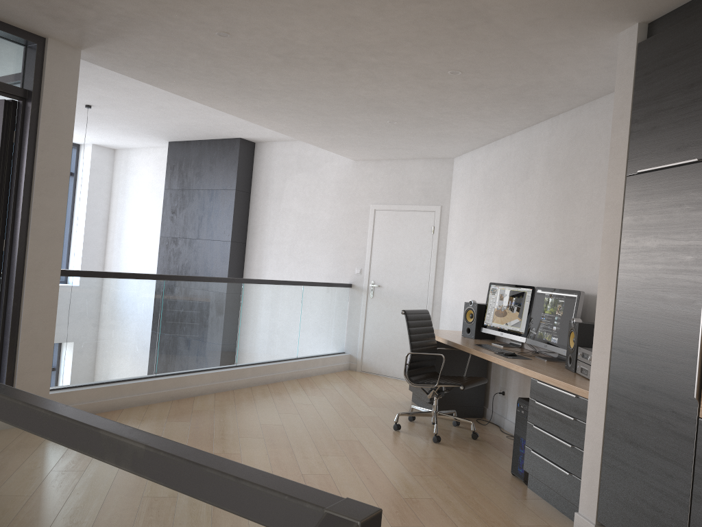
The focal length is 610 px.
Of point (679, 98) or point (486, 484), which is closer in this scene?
point (679, 98)

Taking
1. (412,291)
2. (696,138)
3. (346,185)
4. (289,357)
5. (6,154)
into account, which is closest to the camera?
(696,138)

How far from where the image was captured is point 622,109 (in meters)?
3.22

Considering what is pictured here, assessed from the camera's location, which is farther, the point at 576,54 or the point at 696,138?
the point at 576,54

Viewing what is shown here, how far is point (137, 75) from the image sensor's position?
16.2 feet

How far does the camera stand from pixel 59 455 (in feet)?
3.54

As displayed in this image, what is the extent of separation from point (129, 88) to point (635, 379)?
5.72 metres

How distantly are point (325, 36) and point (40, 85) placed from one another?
206cm

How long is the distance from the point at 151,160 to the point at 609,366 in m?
8.67

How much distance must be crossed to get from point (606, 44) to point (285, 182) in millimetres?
5594

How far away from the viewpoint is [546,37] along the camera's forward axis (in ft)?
11.3

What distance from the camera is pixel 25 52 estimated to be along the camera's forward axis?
4235 millimetres

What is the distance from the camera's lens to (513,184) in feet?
18.5

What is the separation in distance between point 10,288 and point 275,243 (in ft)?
15.1

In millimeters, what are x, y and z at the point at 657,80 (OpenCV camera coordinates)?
(1501, -894, 2974)

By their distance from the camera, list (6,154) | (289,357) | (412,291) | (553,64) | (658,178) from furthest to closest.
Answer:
(412,291) → (289,357) → (6,154) → (553,64) → (658,178)

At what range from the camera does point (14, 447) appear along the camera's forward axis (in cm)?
116

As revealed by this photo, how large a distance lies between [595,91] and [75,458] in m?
4.23

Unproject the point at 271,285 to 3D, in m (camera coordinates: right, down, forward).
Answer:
(-0.85, 0.24, 6.54)

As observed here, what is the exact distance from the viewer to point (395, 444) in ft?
15.1

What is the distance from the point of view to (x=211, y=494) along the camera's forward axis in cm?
85

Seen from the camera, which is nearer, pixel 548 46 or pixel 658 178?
pixel 658 178

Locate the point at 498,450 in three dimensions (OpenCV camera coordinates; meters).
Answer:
(1.13, 1.44, 4.69)
